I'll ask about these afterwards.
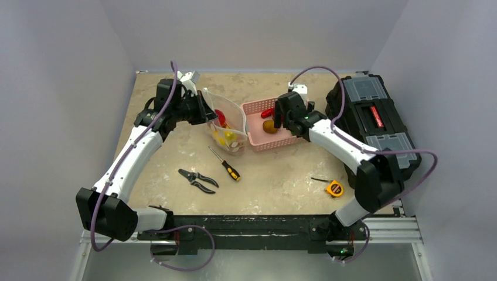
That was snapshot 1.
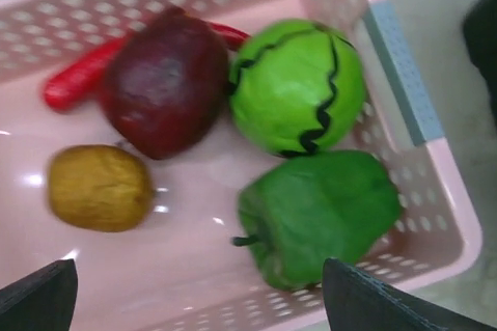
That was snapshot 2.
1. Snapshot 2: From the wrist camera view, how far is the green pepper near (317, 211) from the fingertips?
10.5cm
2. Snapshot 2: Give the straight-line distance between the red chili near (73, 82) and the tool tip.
18.8cm
